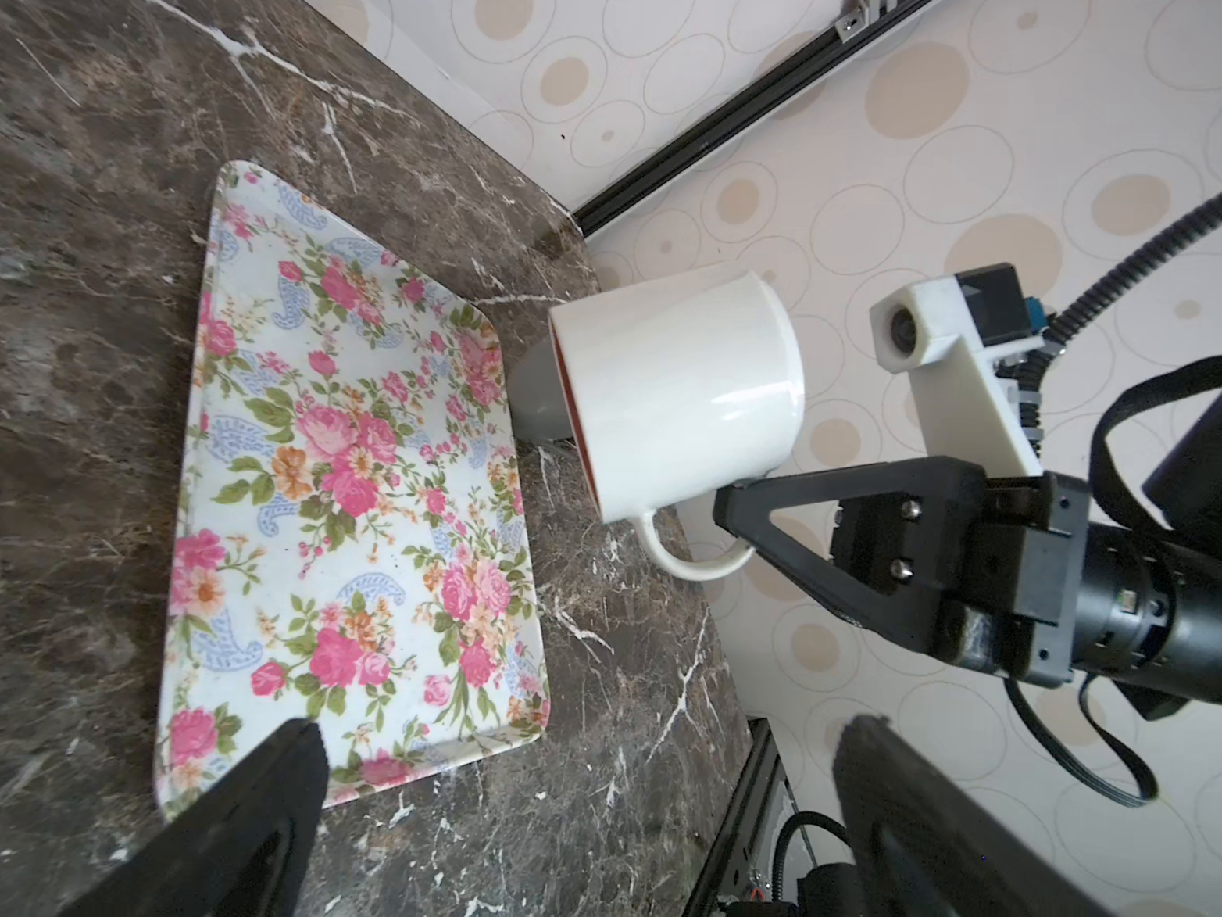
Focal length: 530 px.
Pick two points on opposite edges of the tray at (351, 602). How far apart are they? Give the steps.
Actual size ≈ 29.8 cm
Edges: (346, 801), (393, 255)
Size in the image = √((393 − 346)² + (801 − 255)²) = 548 px
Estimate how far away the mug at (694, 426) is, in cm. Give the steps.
Actual size ≈ 8.0 cm
Edges: (581, 454), (803, 400)
Size in the image = √((803 − 581)² + (454 − 400)²) = 228 px
Depth = focal length × actual size / size in the image = 530 × 8.0 / 228 = 18.6 cm
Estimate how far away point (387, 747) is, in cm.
24.9
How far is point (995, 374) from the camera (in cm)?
21.0
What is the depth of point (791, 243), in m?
0.698
